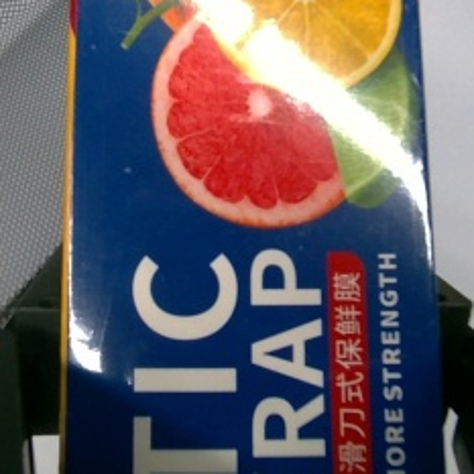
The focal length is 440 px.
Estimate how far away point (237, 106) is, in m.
0.07
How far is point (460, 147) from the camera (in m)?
0.26
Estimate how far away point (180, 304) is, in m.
0.07
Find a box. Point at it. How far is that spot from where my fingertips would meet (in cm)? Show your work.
Where the fingertips would meet: at (219, 263), depth ≈ 11.2 cm
Box: at (243, 190), depth ≈ 7.2 cm
Ahead = object depth − fingertip depth = 7.2 − 11.2 = -4.0 cm
Right of the fingertips ≈ 0.1 cm
Down from the fingertips ≈ -1.5 cm
Total distance = √(ahead² + right² + down²) = √((-4.0)² + 0.1² + (-1.5)²) = 4.3 cm
